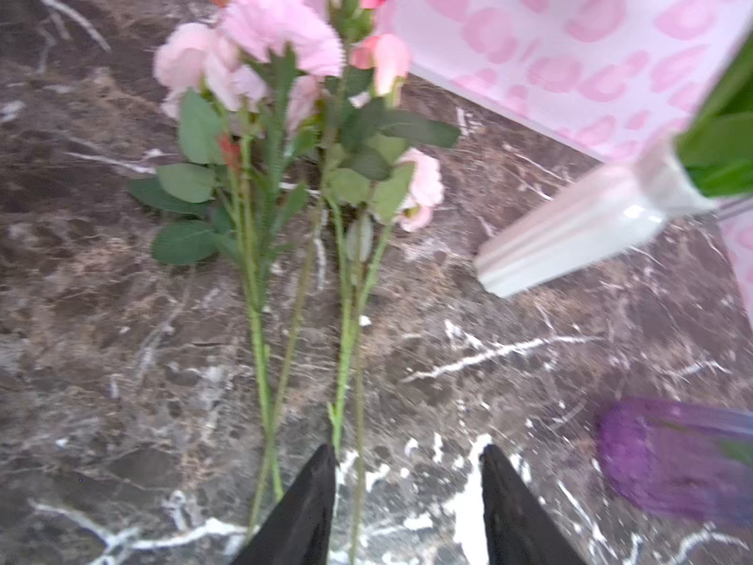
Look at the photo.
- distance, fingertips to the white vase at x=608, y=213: 0.198 meters
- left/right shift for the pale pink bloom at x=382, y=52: 0.022 meters to the left
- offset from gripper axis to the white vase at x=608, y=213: 0.133 meters to the right, then 0.031 meters up
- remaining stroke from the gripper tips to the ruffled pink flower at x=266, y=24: 0.169 meters
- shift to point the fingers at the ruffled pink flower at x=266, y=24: 0.084 meters to the left, then 0.131 meters up
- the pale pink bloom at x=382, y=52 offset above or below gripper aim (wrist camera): 0.131 meters up
